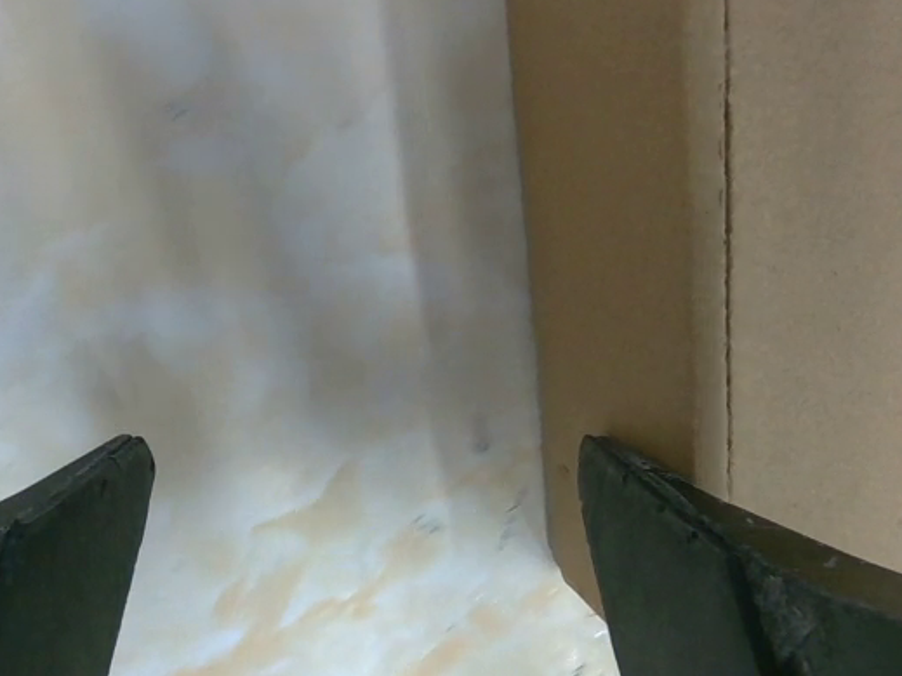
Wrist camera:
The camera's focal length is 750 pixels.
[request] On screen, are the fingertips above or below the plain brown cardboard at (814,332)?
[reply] below
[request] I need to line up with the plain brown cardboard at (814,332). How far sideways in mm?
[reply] right by 73
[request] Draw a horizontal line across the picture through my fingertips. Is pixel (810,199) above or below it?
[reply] above
